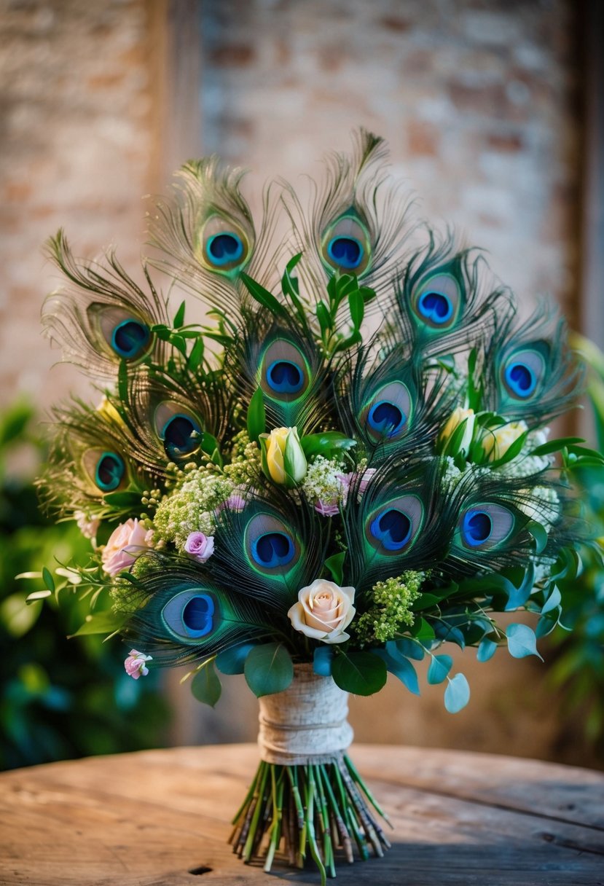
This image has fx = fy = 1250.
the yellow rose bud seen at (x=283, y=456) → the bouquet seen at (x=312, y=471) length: 2 centimeters
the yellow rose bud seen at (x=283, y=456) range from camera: 86 centimeters
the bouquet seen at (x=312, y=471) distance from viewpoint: 87 centimeters
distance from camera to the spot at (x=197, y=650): 87 centimeters
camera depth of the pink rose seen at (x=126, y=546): 91 centimeters
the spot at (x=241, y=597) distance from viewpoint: 89 centimeters
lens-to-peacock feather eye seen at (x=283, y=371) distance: 91 centimeters
